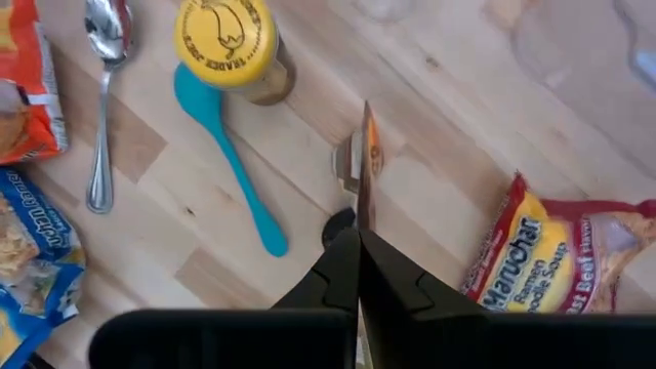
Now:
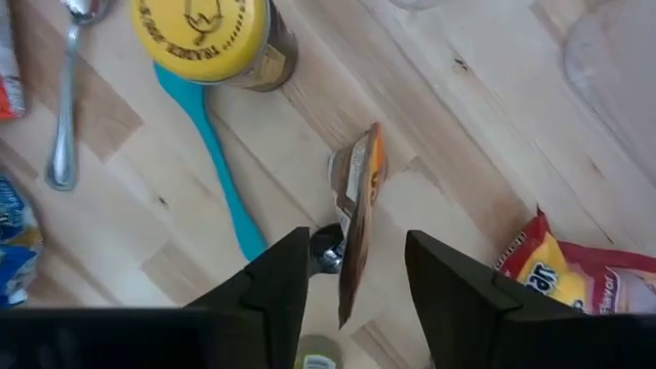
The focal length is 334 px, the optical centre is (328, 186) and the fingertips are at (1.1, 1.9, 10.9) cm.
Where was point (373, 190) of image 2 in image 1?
[374, 166]
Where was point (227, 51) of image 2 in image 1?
[250, 61]
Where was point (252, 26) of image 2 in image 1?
[267, 40]
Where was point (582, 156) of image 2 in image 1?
[549, 128]
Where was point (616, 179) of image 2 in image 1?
[581, 144]
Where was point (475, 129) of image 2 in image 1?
[453, 115]
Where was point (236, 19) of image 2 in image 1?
[255, 36]
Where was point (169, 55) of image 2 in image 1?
[207, 69]
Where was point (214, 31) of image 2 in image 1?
[240, 47]
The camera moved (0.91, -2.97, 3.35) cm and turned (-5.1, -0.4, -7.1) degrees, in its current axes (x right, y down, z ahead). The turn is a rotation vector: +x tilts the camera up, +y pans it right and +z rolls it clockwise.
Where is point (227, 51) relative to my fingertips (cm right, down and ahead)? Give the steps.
Match in image 1: (250, 61)
Lens distortion: small
Corrected for the turn = (250, 61) rotated by (5.1, 0.4, 7.1) degrees = (268, 17)
Shift in x = 268 - 227 = 41 px
Pixels from centre = 268 - 328 = -60 px
Depth = (focal length * move right - pixels from centre * move ahead) / shift = (334 * 0.91 - (-60) * 3.35) / 41 = (303.94 - (-201)) / 41 = 504.94 / 41 = 12.3 cm
Right of the camera = (x - centre x) * depth / focal length = (227 - 328) * 12.3 / 334 = -3.7 cm
Down from the camera = (y - centre y) * depth / focal length = (51 - 186) * 12.3 / 334 = -5.0 cm
From the fingertips = (right, down, depth) - fingertips = (-3.7, -5.0, 12.3) - (1.1, 1.9, 10.9) = (-4.8, -6.9, 1.4) cm
Would the fingertips close on that exact spot? no
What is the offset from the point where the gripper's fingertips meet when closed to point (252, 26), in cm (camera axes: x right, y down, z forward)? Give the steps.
Match in image 1: (267, 40)
Lens distortion: small
Corrected for the turn = (267, 40) rotated by (5.1, 0.4, 7.1) degrees = (288, -3)
Shift in x = 288 - 252 = 36 px
Pixels from centre = 288 - 328 = -40 px
Depth = (focal length * move right - pixels from centre * move ahead) / shift = (334 * 0.91 - (-40) * 3.35) / 36 = (303.94 - (-134)) / 36 = 437.94 / 36 = 12.2 cm
Right of the camera = (x - centre x) * depth / focal length = (252 - 328) * 12.2 / 334 = -2.8 cm
Down from the camera = (y - centre y) * depth / focal length = (26 - 186) * 12.2 / 334 = -5.8 cm
From the fingertips = (right, down, depth) - fingertips = (-2.8, -5.8, 12.2) - (1.1, 1.9, 10.9) = (-3.9, -7.7, 1.3) cm
Would the fingertips close on that exact spot? no
